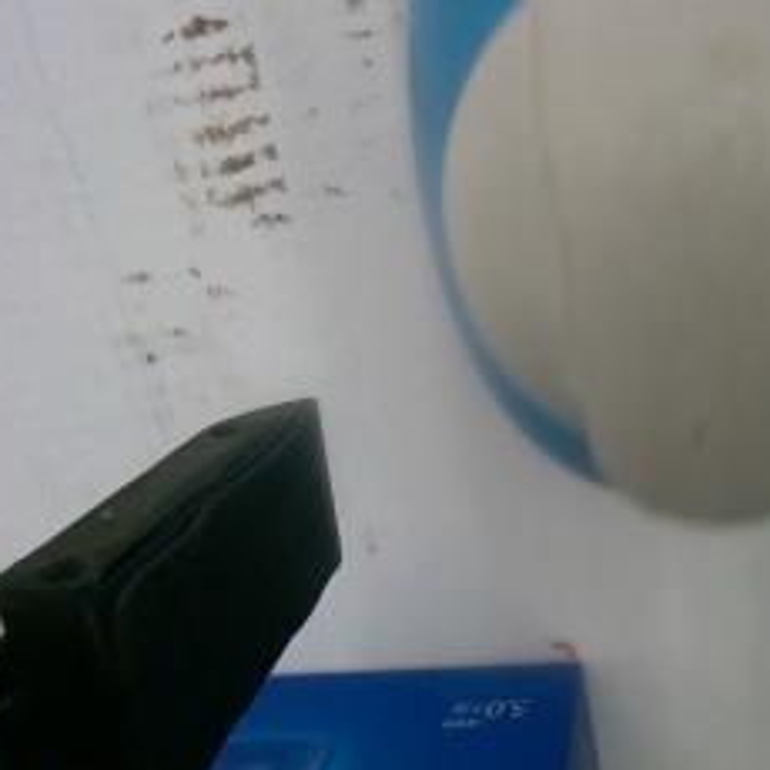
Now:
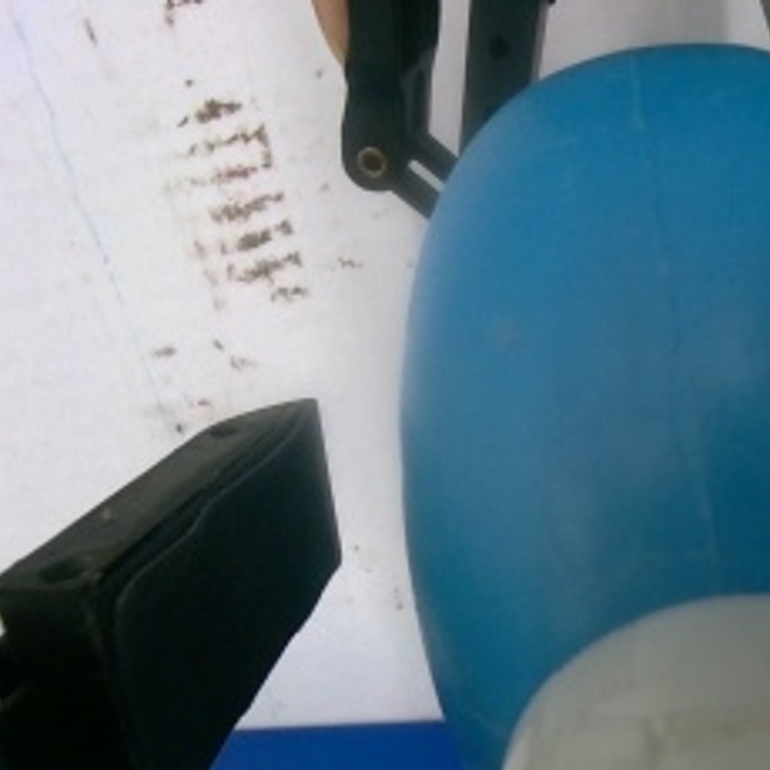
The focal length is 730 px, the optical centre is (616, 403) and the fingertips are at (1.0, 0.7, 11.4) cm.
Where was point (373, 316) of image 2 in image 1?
[357, 247]
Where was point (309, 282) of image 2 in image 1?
[292, 209]
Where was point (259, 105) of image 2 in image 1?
[247, 23]
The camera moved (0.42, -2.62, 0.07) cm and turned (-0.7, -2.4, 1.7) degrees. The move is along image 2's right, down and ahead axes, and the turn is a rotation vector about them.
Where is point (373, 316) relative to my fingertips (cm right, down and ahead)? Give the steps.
Same point in image 1: (357, 247)
Lens distortion: small
With the camera's turn undone = (357, 247) rotated by (0.7, 2.4, -1.7) degrees = (386, 247)
Disparity in y = 247 - 316 = -69 px
Pixels from centre = 247 - 403 = -156 px
Depth = (focal length * move down - pixels from centre * move ahead) / disparity = (730 * (-2.62) - (-156) * 0.07) / (-69) = (-1912.6 - (-10.92)) / (-69) = -1901.68 / (-69) = 27.6 cm
Right of the camera = (x - centre x) * depth / focal length = (373 - 616) * 27.6 / 730 = -9.2 cm
Down from the camera = (y - centre y) * depth / focal length = (316 - 403) * 27.6 / 730 = -3.3 cm
From the fingertips = (right, down, depth) - fingertips = (-9.2, -3.3, 27.6) - (1.0, 0.7, 11.4) = (-10.2, -4.0, 16.2) cm
Would the fingertips close on that exact spot? no
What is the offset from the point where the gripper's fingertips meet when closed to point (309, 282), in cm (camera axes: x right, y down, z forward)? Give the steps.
Same point in image 1: (292, 209)
Lens distortion: small
With the camera's turn undone = (292, 209) rotated by (0.7, 2.4, -1.7) degrees = (321, 212)
Disparity in y = 212 - 282 = -70 px
Pixels from centre = 212 - 403 = -191 px
Depth = (focal length * move down - pixels from centre * move ahead) / disparity = (730 * (-2.62) - (-191) * 0.07) / (-70) = (-1912.6 - (-13.37)) / (-70) = -1899.23 / (-70) = 27.1 cm
Right of the camera = (x - centre x) * depth / focal length = (309 - 616) * 27.1 / 730 = -11.4 cm
Down from the camera = (y - centre y) * depth / focal length = (282 - 403) * 27.1 / 730 = -4.5 cm
From the fingertips = (right, down, depth) - fingertips = (-11.4, -4.5, 27.1) - (1.0, 0.7, 11.4) = (-12.4, -5.2, 15.7) cm
Would the fingertips close on that exact spot? no
